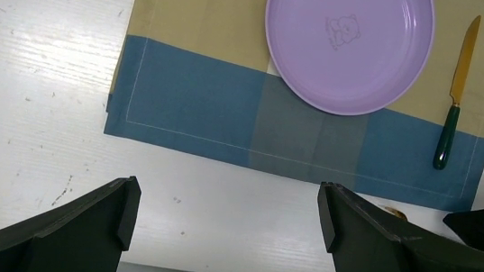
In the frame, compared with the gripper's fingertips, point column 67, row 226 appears lower.
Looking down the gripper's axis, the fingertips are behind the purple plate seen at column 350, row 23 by 29.0 centimetres.
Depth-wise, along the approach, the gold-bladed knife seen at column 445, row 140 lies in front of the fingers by 21.1 centimetres.
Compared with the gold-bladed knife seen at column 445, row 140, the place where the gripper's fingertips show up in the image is lower.
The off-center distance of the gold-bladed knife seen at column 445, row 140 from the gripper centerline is 26.3 centimetres to the right.
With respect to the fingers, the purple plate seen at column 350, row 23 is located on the right.
